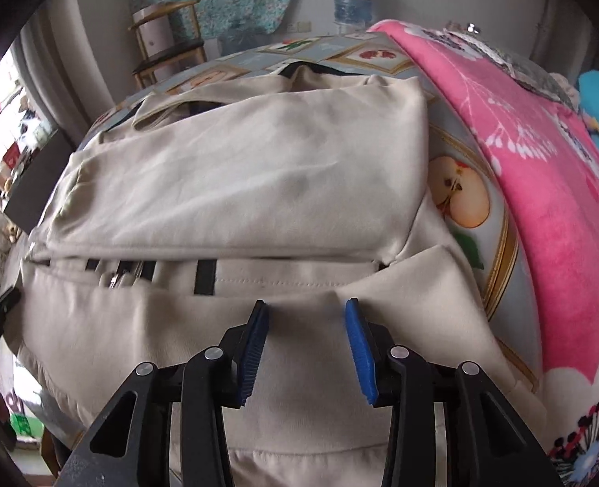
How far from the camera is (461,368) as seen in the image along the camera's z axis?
2.36 inches

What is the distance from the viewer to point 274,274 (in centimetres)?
14.0

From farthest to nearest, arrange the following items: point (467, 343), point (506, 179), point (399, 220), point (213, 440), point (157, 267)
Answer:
1. point (506, 179)
2. point (157, 267)
3. point (399, 220)
4. point (467, 343)
5. point (213, 440)

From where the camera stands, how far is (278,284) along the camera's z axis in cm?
13.8

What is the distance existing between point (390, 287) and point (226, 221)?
9.9 centimetres

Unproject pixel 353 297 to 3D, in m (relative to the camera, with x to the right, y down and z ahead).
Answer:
(0.027, 0.027, 0.115)

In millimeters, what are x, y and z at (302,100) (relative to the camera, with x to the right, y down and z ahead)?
(1, -134, 198)

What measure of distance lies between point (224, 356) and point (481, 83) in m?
0.465

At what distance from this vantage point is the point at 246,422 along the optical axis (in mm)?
89

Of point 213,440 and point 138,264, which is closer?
point 213,440

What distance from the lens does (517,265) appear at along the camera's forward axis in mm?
121

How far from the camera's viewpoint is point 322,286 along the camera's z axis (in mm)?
134

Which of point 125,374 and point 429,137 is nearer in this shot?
point 125,374

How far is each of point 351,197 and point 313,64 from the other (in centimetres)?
21.2

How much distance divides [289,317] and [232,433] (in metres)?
0.069

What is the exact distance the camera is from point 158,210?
6.22 inches

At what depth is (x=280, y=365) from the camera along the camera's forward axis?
10.3 cm
